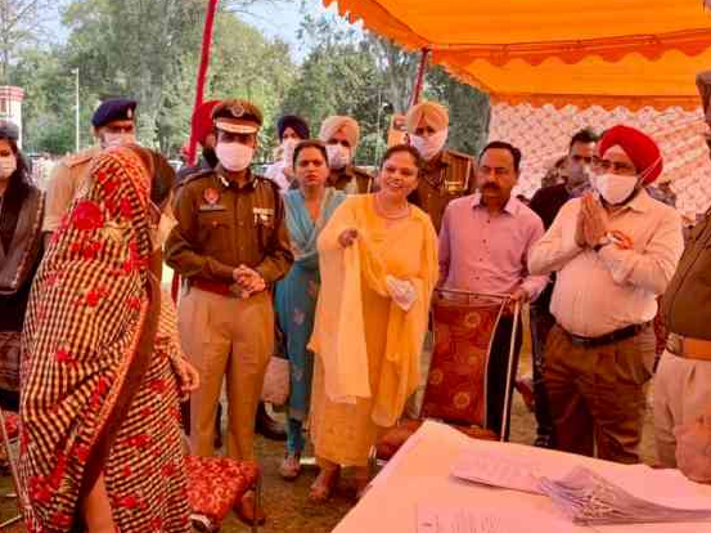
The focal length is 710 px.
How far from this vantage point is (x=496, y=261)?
378 centimetres

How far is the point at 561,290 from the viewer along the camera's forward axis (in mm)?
3274

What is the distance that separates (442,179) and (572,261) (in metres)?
1.45

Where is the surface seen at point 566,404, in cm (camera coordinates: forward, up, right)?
(340, -65, 99)

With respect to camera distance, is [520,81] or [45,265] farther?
[520,81]

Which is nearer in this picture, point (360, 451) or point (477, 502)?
point (477, 502)

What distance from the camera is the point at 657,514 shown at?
1.64m

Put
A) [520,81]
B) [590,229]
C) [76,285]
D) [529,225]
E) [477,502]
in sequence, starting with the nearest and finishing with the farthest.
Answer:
[76,285] → [477,502] → [590,229] → [529,225] → [520,81]

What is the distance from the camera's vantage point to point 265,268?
3.44 m

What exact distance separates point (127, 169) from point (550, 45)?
192 inches

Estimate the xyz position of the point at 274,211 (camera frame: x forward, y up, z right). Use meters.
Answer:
(3.54, 0.27, -0.40)

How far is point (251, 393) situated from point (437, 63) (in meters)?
3.78

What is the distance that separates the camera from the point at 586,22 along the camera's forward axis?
504 cm

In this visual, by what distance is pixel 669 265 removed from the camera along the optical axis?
3.01 metres

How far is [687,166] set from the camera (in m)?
9.27

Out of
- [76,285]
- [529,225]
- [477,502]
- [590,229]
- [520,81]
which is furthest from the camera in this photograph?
[520,81]

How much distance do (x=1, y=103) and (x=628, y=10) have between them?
14001mm

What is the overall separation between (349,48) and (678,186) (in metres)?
8.74

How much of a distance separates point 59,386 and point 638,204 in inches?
102

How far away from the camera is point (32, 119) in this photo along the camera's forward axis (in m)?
17.1

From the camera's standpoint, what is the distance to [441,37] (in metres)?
5.74

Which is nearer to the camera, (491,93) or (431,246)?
(431,246)

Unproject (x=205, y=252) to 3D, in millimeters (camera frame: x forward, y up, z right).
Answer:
(3418, 65, -730)
